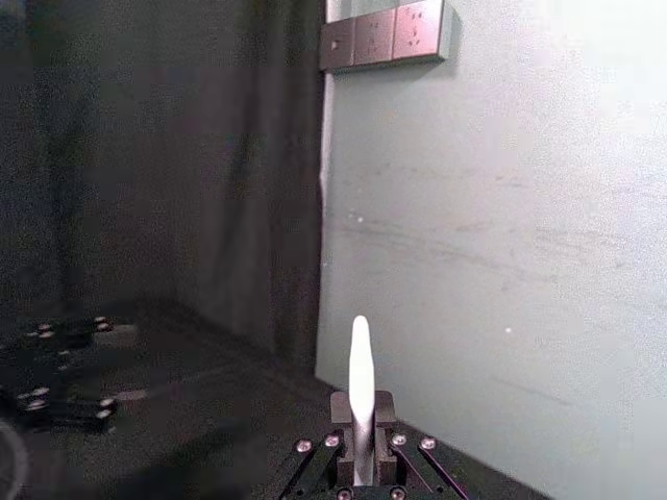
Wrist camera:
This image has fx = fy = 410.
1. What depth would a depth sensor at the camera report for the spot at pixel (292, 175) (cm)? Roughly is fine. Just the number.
84
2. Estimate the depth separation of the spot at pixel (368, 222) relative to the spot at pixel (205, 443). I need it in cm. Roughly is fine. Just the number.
42
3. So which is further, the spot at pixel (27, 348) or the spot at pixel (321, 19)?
spot at pixel (321, 19)
